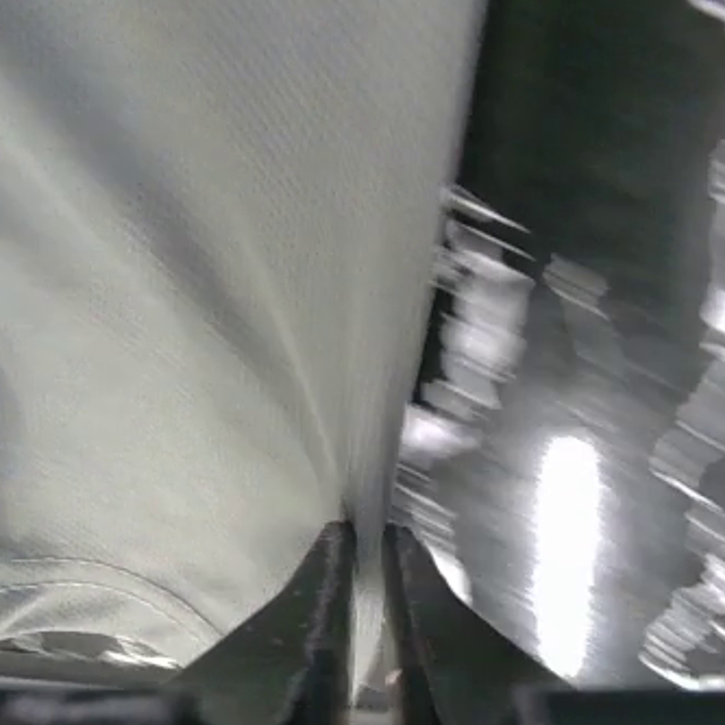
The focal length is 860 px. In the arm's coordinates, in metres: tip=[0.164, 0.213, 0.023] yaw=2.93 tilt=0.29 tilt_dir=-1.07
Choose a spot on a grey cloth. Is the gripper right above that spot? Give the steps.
Grey cloth: pixel (55, 203)
Spot straight below the gripper: (381, 494)
Gap right in the image ≈ -0.053 m
Gap up in the image ≈ 0.054 m
Image right, in the arm's axes = (cos(yaw), sin(yaw)) = (cos(2.93), sin(2.93)) = (-0.978, 0.210)
Image up, in the arm's axes = (-sin(yaw), cos(yaw)) = (-0.210, -0.978)
Move = gap right * image right + gap up * image up = -0.053 * (-0.978, 0.210) + 0.054 * (-0.210, -0.978) = (0.040, -0.064) m
New position = tip + move = (0.164, 0.213) + (0.040, -0.064) = (0.204, 0.149) m
Length of the move = sqrt(0.040^2 + (-0.064)^2) = 0.075 m
Lined up (within 0.02 m)? 0.075 >= 0.02, so no
